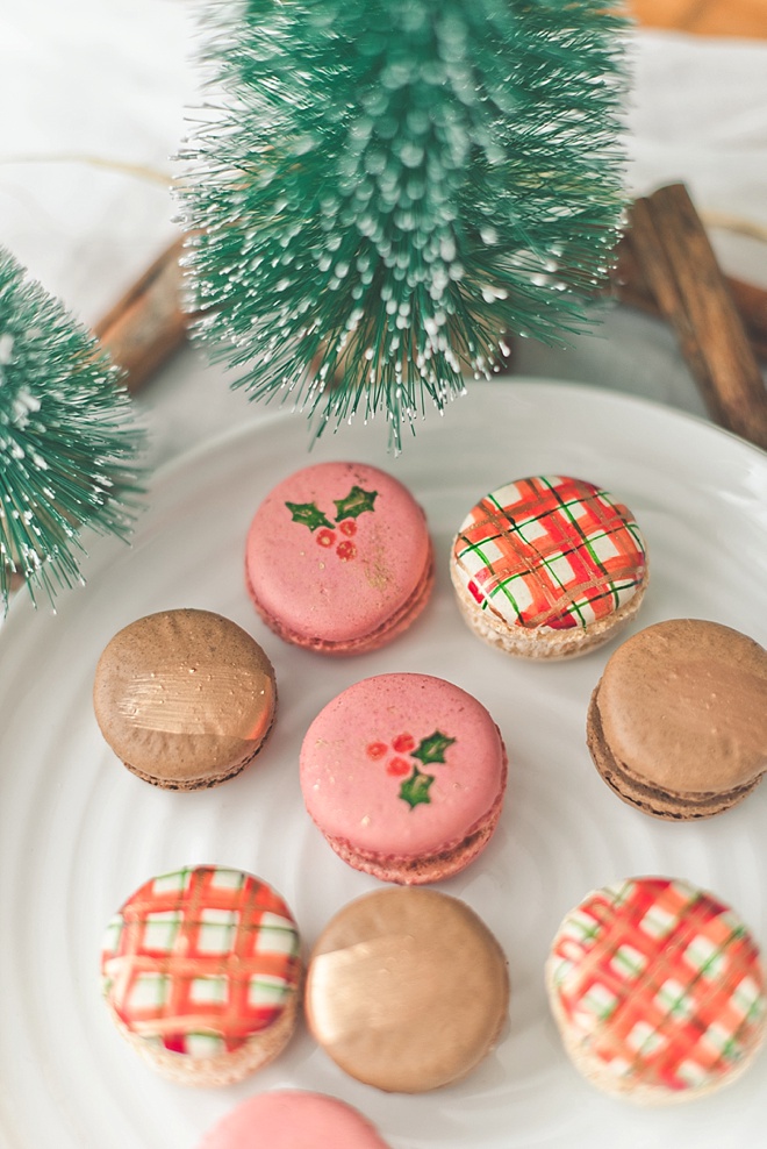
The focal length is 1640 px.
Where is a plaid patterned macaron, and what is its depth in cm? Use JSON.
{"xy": [203, 973], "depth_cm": 35.4}
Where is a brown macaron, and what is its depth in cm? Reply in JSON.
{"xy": [406, 990], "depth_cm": 34.7}
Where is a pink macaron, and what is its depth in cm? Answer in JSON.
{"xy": [403, 776], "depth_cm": 36.8}
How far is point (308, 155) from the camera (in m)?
0.349
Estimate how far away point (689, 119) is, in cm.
50.3
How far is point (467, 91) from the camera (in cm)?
33.0
